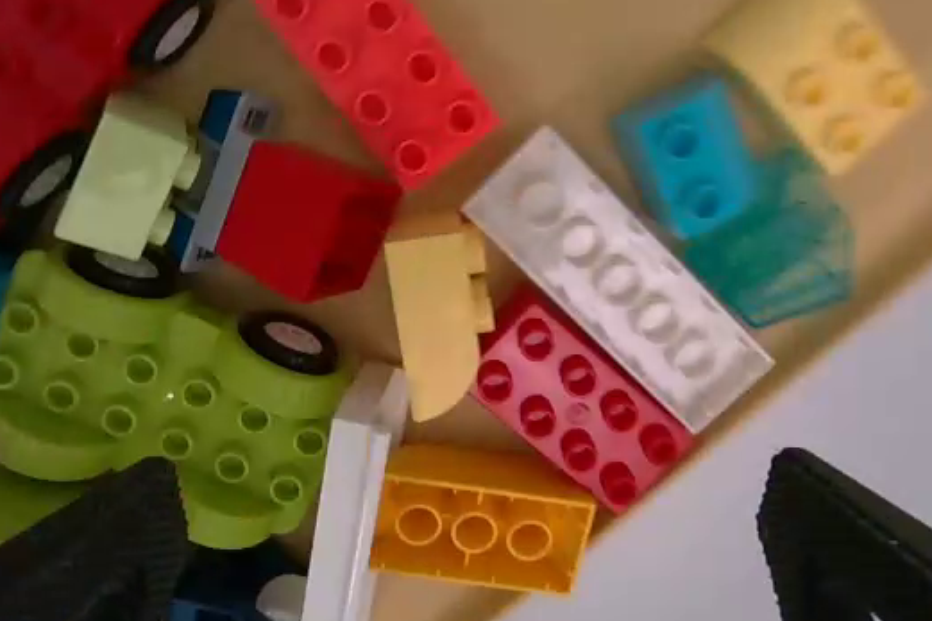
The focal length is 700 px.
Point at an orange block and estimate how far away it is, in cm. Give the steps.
Position in the image: (485, 523)
Edges: (477, 585), (496, 452)
Apparent span = √((496 - 477)² + (585 - 452)²) = 134 px
Real span ≈ 3.8 cm
Distance from the camera = focal length · real span / apparent span = 700 · 3.8 / 134 = 19.9 cm
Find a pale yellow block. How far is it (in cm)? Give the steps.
Position in the image: (816, 63)
Edges: (771, 110), (874, 13)
Apparent span = √((874 - 771)² + (110 - 13)²) = 141 px
Real span ≈ 3.6 cm
Distance from the camera = focal length · real span / apparent span = 700 · 3.6 / 141 = 17.9 cm
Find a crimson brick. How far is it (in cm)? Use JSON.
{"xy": [576, 401], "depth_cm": 19.7}
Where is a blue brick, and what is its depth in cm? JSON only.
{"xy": [684, 154], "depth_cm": 17.4}
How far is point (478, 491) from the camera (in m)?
0.20
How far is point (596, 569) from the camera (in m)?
0.24
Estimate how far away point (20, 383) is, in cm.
18.4
